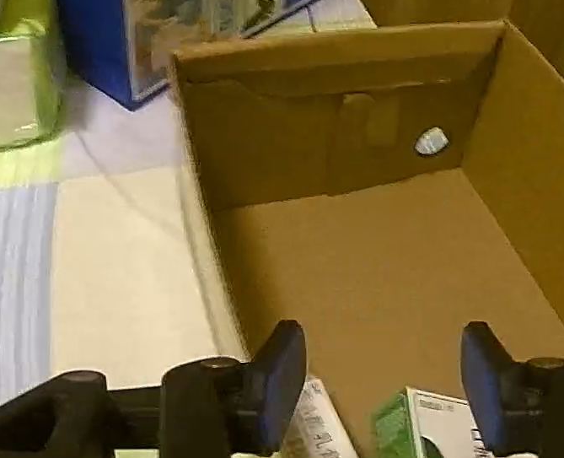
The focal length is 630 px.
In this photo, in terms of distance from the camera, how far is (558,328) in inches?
14.51

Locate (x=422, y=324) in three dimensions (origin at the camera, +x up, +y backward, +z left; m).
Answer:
(-0.058, -0.372, -0.084)

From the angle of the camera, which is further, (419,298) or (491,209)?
(491,209)

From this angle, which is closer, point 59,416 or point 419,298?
point 59,416

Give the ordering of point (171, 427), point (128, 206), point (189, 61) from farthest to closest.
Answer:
point (128, 206)
point (189, 61)
point (171, 427)

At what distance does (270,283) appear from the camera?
1.259 feet

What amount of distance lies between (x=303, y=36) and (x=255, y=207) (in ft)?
0.42

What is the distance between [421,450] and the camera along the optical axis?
0.856 feet

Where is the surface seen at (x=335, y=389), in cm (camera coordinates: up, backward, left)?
(-8.9, -34.2, -2.8)

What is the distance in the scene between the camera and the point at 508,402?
97mm

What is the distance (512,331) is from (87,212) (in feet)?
0.94

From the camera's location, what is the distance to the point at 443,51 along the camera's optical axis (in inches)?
14.17

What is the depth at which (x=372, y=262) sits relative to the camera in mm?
399

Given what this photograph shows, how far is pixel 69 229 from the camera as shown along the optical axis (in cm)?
40.3

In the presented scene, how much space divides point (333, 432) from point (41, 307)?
0.637 ft

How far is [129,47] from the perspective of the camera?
1.438 ft

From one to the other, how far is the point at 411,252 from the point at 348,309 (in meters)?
0.06

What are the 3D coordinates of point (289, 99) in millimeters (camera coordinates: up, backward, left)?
(74, -358, -4)

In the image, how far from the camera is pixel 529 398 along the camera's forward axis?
9.7 cm

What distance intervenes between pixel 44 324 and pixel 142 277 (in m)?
0.07

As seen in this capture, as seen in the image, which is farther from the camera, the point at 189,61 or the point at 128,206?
the point at 128,206

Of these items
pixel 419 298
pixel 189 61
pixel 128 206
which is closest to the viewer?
pixel 189 61
